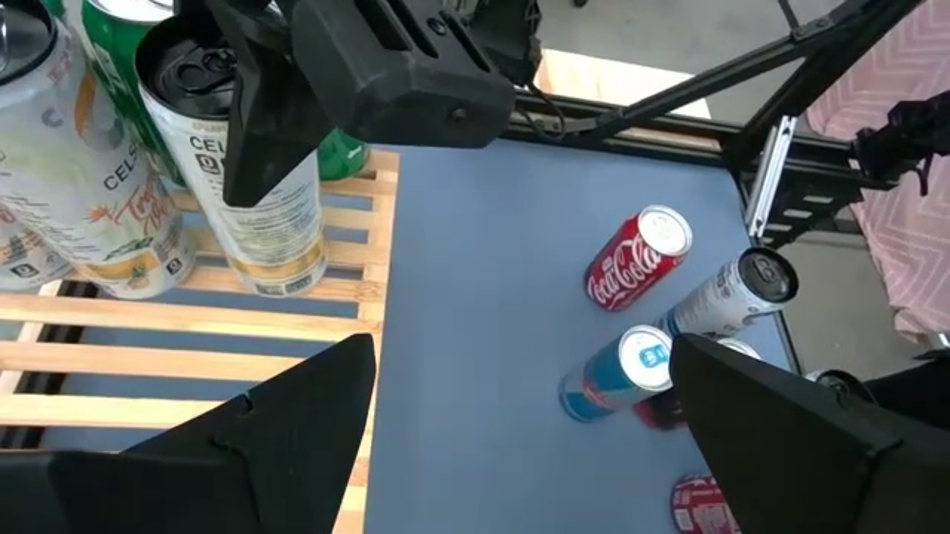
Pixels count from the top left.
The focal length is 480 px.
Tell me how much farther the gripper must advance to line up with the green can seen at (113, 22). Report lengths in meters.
0.152 meters

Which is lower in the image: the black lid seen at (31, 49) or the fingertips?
the fingertips

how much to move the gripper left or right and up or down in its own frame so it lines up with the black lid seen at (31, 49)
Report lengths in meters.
left 0.160 meters; up 0.071 meters

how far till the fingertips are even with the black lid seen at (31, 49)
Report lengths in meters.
0.078 meters

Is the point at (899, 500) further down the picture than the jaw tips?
yes

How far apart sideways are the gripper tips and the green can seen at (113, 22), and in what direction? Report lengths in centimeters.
left 18.2 centimeters

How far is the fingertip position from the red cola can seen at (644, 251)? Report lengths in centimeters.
35.4 centimeters

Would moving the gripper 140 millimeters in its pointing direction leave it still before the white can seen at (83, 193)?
no

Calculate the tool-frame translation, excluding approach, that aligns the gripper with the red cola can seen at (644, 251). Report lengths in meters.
right 0.138 meters; down 0.076 meters

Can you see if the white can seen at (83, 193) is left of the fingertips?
yes

